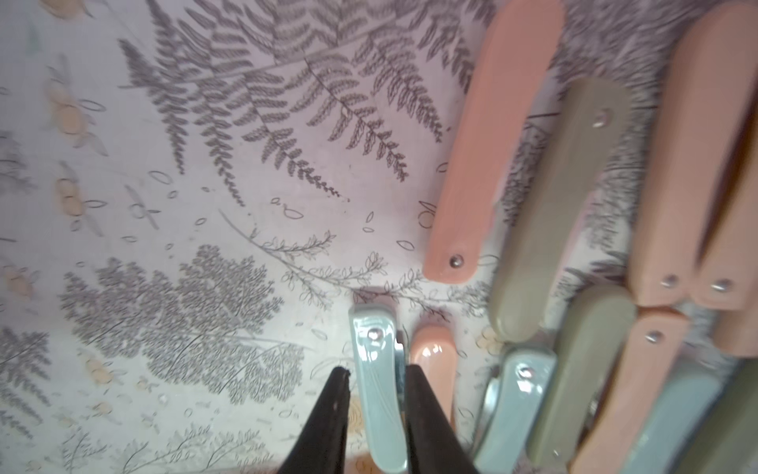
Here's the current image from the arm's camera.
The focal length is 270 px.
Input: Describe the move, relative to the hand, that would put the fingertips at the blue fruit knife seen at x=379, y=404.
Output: 0cm right, then 4cm down, then 2cm forward
